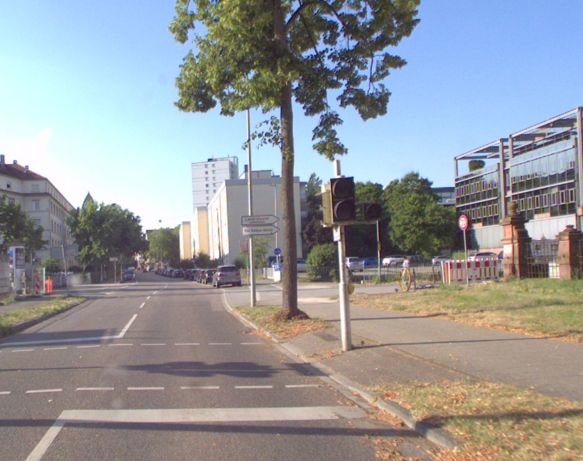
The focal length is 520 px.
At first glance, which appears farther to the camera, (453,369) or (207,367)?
(207,367)

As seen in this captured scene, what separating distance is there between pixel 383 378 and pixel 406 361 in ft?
3.00

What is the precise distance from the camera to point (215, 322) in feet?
48.2

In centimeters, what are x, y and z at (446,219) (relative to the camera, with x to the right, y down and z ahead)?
(2193, -147, 8744)

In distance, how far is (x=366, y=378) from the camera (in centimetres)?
712

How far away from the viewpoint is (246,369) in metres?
7.97

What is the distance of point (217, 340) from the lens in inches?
438

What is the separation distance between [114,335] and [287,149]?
616 centimetres

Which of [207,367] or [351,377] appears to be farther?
[207,367]

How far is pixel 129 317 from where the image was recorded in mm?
15986

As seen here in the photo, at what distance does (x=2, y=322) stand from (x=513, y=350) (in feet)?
40.7

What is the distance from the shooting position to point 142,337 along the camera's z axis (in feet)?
37.5

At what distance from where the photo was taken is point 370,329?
11.4 meters

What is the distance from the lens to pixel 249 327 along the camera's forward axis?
13.6 metres

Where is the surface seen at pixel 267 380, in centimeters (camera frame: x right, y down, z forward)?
(-37, 205, 721)

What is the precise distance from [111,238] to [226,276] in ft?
100

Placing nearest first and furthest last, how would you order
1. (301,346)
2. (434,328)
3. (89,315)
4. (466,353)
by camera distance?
(466,353)
(301,346)
(434,328)
(89,315)

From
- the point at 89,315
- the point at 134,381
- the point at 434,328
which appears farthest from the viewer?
the point at 89,315

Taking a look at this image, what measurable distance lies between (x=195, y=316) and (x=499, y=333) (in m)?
9.11

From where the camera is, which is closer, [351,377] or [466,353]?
[351,377]

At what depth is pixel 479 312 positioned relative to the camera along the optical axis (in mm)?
13340

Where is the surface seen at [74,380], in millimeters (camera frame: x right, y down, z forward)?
(-3090, 2101, 6778)

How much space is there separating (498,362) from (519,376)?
33.5 inches
